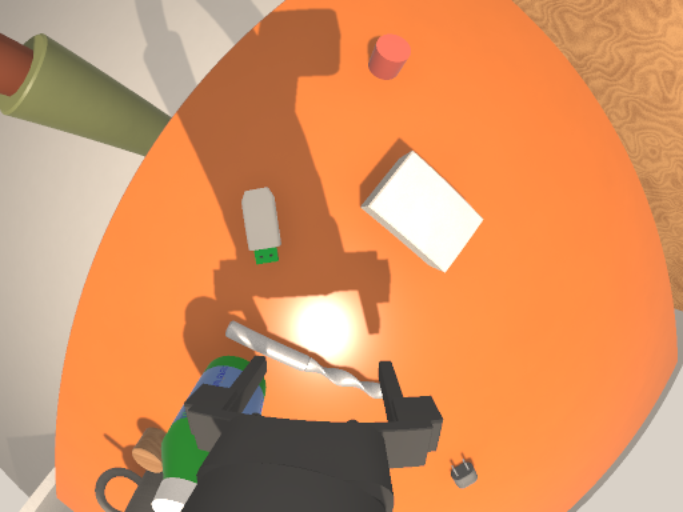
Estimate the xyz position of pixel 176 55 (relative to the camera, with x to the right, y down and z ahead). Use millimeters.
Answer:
(-559, -681, 682)

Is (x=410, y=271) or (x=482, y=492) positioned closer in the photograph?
(x=410, y=271)

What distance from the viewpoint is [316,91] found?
16.2cm

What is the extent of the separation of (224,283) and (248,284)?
0.054ft

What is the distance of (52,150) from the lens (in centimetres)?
65.8

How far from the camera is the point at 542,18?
0.751 ft

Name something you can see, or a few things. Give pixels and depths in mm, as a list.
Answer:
- plug (262, 224): 163 mm
- block (423, 211): 153 mm
- cylinder (150, 450): 157 mm

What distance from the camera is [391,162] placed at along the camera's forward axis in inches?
6.84

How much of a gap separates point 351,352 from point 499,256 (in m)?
0.13

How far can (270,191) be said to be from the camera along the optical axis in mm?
163

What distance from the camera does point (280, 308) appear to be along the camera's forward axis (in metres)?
0.18

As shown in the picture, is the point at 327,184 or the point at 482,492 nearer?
the point at 327,184

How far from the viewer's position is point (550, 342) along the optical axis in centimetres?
21.2

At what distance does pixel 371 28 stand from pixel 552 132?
17.3 cm

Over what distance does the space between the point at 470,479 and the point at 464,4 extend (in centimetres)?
44.5

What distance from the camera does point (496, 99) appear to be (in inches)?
6.85

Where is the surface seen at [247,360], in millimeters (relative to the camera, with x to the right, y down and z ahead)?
(-66, 73, 183)
